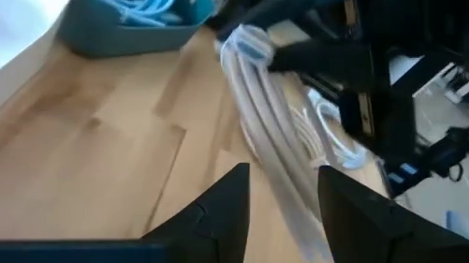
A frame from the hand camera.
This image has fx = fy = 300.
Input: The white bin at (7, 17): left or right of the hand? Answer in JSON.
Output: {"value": "left"}
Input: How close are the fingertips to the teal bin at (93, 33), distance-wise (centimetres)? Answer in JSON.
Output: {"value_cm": 28.7}
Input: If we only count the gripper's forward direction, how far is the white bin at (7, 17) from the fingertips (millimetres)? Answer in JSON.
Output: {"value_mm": 193}
